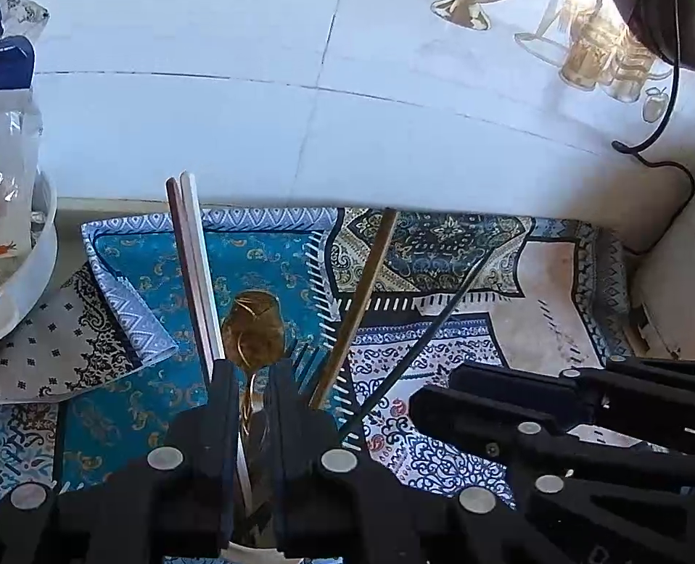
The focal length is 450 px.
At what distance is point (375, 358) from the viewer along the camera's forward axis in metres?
0.389

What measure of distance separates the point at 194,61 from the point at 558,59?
1.022ft

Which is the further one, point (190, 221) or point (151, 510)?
point (190, 221)

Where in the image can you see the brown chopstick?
(355, 301)

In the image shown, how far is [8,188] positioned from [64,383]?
15.0cm

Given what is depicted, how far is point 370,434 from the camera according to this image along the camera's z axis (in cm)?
34.1

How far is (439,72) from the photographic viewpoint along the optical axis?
1.079ft

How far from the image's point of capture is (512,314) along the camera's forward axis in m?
0.472

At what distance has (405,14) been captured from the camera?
0.935 feet

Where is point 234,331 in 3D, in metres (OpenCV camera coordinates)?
(-0.054, 0.024, 0.209)

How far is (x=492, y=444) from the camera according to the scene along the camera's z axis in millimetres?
124

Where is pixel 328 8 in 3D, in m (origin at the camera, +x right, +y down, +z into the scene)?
(-0.006, -0.191, 0.271)

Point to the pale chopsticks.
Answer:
(192, 258)

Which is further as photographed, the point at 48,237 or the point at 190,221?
the point at 48,237

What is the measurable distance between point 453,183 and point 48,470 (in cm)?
42.9

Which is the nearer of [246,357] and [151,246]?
[246,357]

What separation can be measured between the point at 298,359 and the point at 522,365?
23.5 centimetres

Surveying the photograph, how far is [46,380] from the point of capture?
262 millimetres

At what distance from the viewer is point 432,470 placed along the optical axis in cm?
33.6
